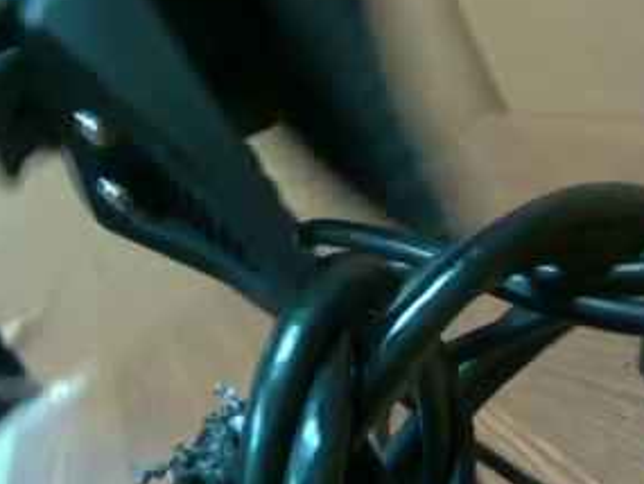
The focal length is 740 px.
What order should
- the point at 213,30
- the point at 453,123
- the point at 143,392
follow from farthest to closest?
the point at 453,123 → the point at 143,392 → the point at 213,30

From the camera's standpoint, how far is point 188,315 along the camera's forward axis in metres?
1.015

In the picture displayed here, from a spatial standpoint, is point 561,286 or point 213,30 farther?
point 213,30

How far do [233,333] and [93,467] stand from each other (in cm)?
21.2

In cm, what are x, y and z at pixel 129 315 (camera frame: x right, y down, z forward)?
(-26.7, 10.1, 102.2)

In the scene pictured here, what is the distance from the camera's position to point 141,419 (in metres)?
0.816

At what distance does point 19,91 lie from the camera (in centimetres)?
16.3

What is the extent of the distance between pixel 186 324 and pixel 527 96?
1.870 ft

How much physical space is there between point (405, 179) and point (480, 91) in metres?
1.056

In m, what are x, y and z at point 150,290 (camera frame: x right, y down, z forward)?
(-0.239, 0.066, 1.025)

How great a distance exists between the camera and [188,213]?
0.157 m

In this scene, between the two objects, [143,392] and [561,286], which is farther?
[143,392]

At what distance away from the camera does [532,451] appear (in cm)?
48.1

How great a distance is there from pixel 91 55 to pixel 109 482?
0.680 meters

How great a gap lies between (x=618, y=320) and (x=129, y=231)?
0.108 meters

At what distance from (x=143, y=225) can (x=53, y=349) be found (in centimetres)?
90.8

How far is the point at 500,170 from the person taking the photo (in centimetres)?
90.8

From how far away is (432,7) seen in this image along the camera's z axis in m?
1.103

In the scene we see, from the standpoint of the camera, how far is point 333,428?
0.264ft

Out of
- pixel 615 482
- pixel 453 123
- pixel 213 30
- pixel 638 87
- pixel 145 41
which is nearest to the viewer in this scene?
pixel 145 41

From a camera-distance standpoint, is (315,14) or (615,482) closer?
(315,14)

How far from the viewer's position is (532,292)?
0.105 m

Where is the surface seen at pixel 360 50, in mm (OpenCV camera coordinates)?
(8, -38, 143)
